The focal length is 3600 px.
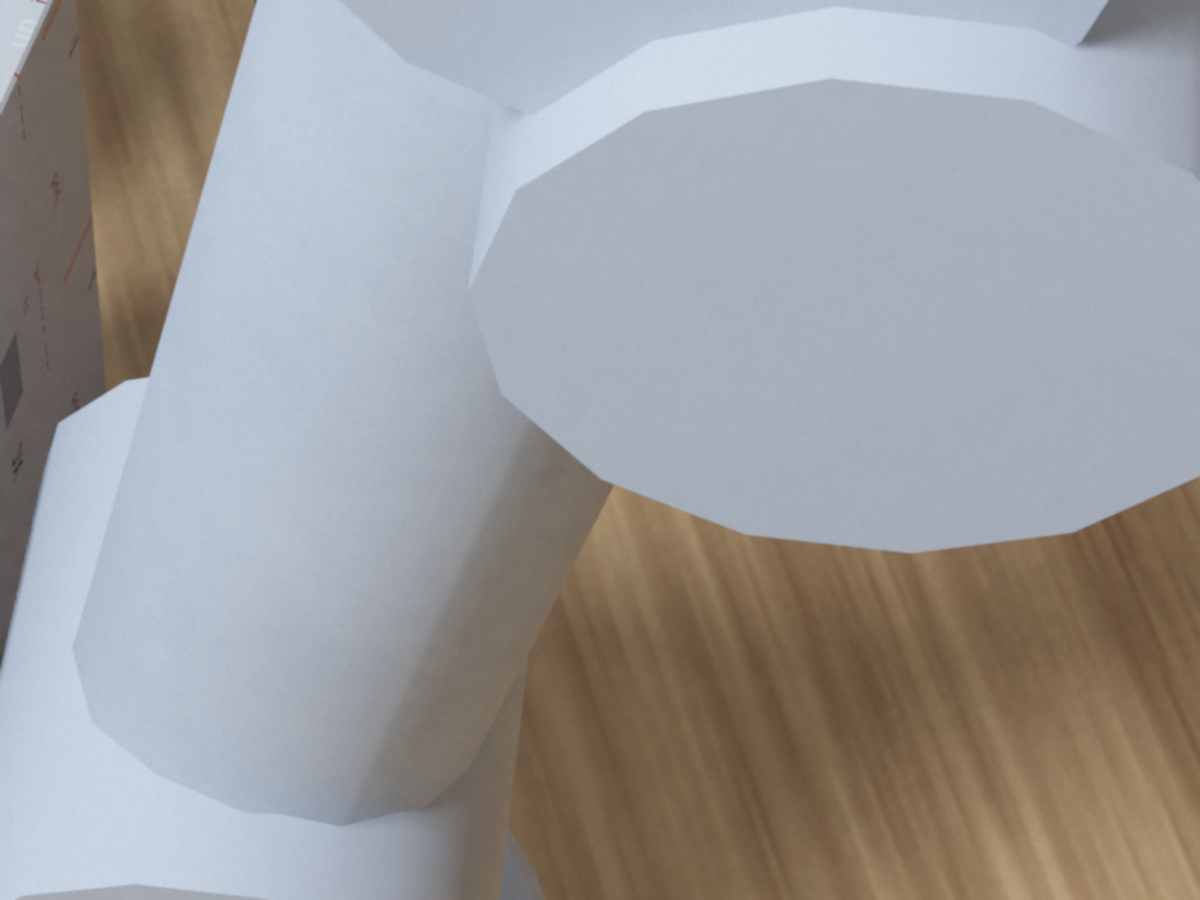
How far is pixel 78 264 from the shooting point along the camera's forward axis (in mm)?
820

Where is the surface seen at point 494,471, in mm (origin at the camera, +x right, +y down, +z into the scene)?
(-16, 3, 557)

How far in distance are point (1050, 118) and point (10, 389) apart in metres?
0.407

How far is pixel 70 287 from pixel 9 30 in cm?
9.8

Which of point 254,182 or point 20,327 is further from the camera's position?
point 20,327

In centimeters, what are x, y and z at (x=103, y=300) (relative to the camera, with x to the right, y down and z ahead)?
(-13.1, -4.0, 95.3)

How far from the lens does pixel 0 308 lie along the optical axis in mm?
762

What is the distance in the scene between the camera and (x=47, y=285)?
0.797m

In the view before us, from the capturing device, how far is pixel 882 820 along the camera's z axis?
0.886m

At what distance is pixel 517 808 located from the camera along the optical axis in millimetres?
881

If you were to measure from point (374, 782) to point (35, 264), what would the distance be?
0.600 feet

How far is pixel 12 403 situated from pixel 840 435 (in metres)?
0.347

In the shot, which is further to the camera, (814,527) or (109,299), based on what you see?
(109,299)

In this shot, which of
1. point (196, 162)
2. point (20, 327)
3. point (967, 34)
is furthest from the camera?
point (196, 162)

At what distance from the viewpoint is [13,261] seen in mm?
762

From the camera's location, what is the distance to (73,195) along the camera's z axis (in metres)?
0.799

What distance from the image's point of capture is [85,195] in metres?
0.810

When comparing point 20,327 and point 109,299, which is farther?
point 109,299

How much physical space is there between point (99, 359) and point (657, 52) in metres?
0.450

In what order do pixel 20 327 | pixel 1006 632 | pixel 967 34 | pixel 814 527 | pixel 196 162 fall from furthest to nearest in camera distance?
pixel 196 162
pixel 1006 632
pixel 20 327
pixel 814 527
pixel 967 34

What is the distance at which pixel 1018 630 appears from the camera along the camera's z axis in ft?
3.013

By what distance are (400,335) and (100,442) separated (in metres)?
0.203

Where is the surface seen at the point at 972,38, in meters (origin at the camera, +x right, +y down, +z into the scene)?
(0.044, -0.049, 0.427)
